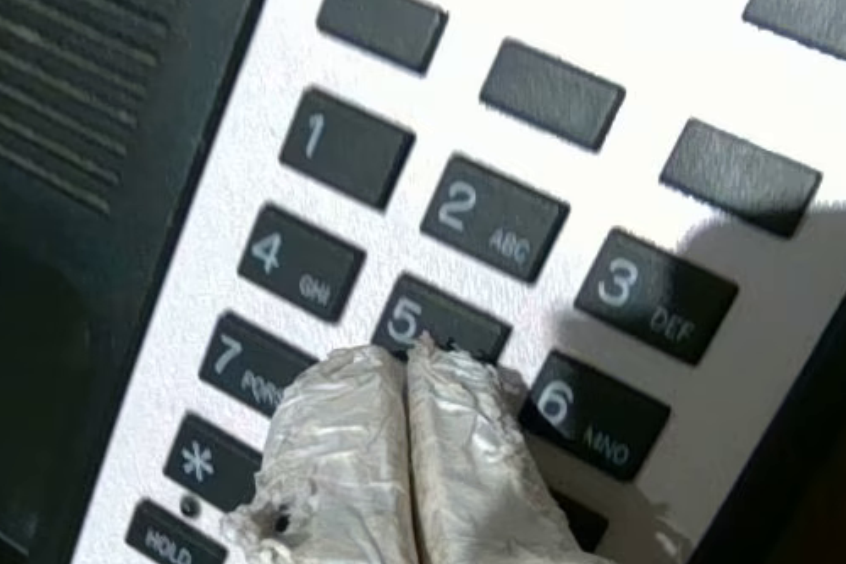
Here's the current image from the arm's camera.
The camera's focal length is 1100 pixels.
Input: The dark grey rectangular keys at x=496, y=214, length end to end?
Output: It's about 1.4 cm long.
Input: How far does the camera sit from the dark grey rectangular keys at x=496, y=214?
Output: About 11.9 cm.
